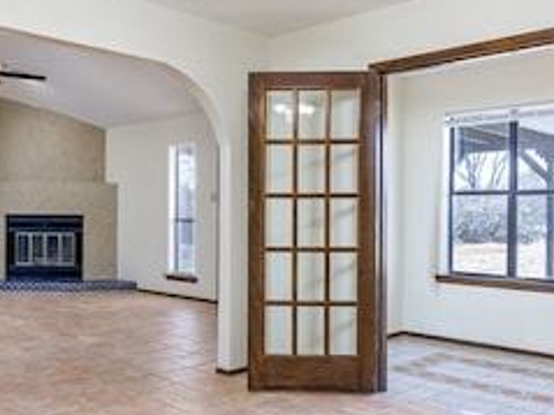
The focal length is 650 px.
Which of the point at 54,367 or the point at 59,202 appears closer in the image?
the point at 54,367

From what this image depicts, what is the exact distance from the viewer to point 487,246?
587cm

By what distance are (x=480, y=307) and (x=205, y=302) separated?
4.06 metres

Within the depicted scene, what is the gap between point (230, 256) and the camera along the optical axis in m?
4.69

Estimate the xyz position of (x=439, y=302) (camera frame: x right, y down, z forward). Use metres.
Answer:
(1.50, 0.88, 6.01)

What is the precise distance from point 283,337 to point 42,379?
1.73 m

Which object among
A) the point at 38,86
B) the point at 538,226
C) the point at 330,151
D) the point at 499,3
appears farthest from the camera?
the point at 38,86

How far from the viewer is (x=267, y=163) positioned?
446 cm

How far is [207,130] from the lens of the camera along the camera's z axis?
8.90m

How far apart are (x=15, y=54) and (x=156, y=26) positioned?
16.4 feet

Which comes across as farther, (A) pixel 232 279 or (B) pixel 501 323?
(B) pixel 501 323

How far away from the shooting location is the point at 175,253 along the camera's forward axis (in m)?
9.47

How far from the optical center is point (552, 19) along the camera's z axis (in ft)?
11.5

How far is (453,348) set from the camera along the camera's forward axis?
564 centimetres

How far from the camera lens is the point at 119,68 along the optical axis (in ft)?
26.3

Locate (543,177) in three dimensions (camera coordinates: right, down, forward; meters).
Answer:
(2.27, -0.25, 5.54)

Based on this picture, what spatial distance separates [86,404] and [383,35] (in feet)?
9.96

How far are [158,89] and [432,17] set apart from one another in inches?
196

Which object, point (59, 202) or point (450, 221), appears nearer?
point (450, 221)

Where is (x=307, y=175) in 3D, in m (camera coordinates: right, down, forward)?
(0.21, -0.22, 4.47)

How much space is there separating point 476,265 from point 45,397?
150 inches

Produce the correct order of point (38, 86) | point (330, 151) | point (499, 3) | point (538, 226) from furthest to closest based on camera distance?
1. point (38, 86)
2. point (538, 226)
3. point (330, 151)
4. point (499, 3)

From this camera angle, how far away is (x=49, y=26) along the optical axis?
3712 mm
